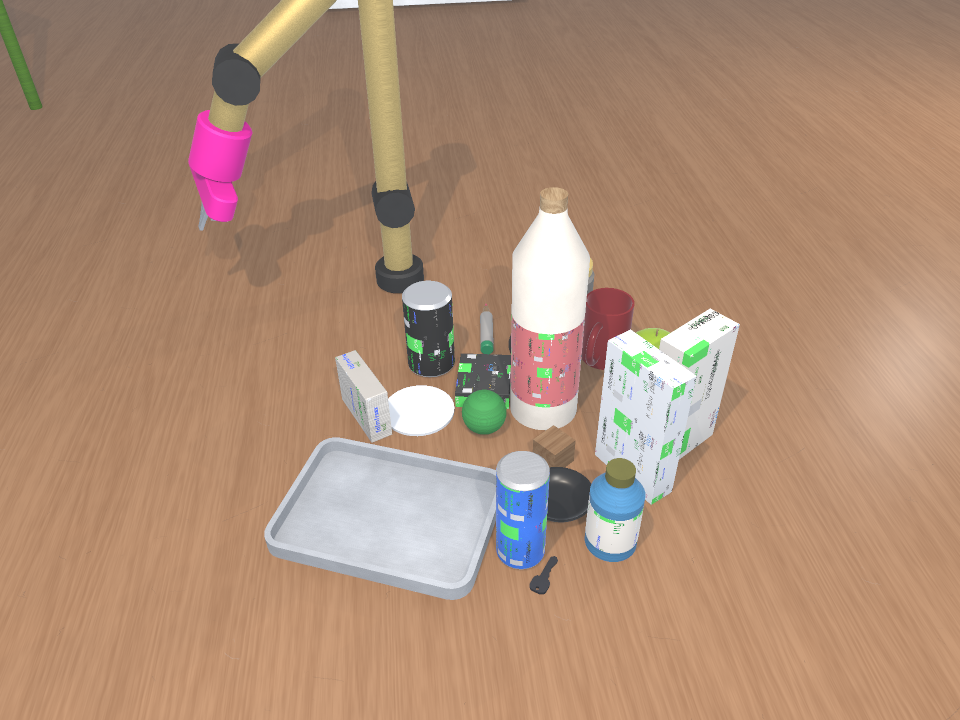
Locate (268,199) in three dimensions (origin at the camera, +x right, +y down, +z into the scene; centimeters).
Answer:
(-40.6, -30.8, 149.3)

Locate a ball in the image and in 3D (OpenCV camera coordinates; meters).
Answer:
(484, 412), at (0.006, 0.064, 0.955)

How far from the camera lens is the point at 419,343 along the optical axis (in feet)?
3.413

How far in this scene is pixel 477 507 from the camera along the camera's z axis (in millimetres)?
896

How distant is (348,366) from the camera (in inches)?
38.76

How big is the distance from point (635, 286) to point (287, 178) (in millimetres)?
751

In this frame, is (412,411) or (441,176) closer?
(412,411)

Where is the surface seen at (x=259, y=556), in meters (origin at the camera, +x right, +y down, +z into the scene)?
(-0.242, 0.215, 0.852)

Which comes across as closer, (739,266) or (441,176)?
(739,266)

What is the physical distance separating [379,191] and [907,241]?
908mm

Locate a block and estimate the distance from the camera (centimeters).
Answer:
(555, 447), 92.3 centimeters

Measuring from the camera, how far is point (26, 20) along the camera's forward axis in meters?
2.437

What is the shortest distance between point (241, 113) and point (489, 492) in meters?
0.587

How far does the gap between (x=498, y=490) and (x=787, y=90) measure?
154.8 centimetres

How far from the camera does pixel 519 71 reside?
2.019 metres

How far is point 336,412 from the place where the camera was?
102.8cm

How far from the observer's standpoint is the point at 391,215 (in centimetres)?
115.4

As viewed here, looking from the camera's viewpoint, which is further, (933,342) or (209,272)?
(209,272)

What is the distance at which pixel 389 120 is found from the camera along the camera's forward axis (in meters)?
1.074
